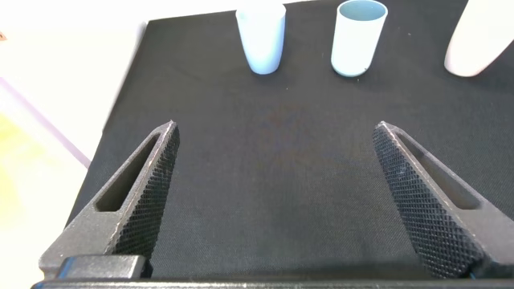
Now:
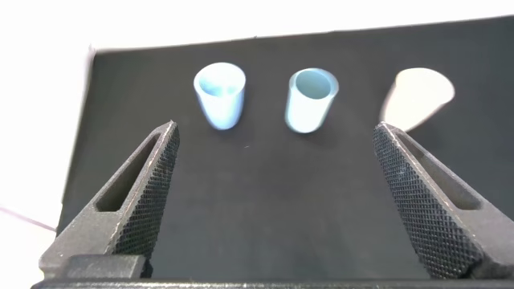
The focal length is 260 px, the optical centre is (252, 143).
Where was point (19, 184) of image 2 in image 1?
out of view
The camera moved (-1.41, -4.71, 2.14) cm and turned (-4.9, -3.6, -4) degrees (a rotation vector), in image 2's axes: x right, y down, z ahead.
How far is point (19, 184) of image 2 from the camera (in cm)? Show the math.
Same point in image 1: out of view, so can't triangulate
Depth by eye: about 36.0 cm
